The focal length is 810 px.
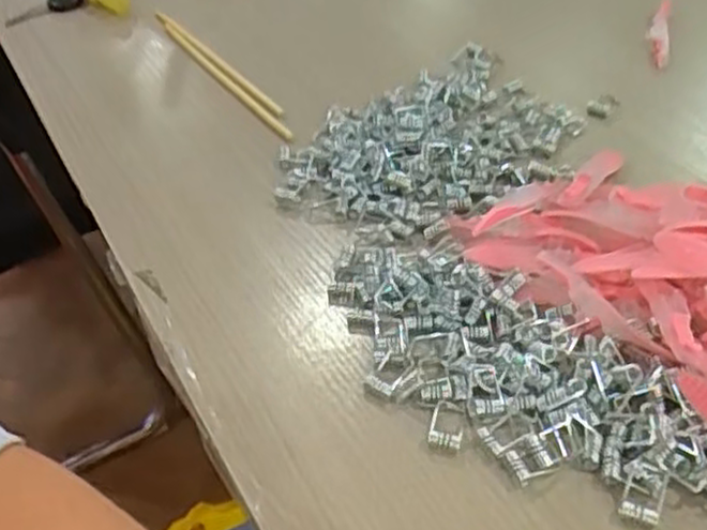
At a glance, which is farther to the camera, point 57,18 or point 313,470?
point 57,18

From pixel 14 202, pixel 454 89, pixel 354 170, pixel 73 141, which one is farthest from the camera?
pixel 14 202

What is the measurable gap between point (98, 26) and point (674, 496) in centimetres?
52.9

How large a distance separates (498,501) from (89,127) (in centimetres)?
38.6

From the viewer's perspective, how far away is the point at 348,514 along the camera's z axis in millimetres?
324

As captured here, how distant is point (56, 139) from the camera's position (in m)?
0.556

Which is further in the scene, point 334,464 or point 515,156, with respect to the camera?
point 515,156

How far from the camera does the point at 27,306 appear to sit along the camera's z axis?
4.390 feet

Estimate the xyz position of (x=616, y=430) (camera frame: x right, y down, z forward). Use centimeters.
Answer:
(10.6, 6.7, 33.2)

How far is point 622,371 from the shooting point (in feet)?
1.140

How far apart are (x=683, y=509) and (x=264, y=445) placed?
0.169 metres

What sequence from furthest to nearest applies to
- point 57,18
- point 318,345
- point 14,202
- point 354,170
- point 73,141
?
point 14,202
point 57,18
point 73,141
point 354,170
point 318,345

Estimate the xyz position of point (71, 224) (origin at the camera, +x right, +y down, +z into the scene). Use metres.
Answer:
(-0.327, -0.047, 0.937)

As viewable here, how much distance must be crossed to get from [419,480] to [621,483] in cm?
7.9

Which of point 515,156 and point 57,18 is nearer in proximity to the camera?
point 515,156

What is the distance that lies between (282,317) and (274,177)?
0.107m

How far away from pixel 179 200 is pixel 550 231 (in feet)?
0.700

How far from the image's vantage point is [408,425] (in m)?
0.351

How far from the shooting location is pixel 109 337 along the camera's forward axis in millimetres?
1268

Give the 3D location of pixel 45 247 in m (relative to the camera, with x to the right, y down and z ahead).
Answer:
(-0.362, -0.020, 0.949)

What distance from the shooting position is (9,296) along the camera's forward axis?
1.358m

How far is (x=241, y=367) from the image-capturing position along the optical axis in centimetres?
37.8

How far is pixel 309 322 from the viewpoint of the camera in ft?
1.289
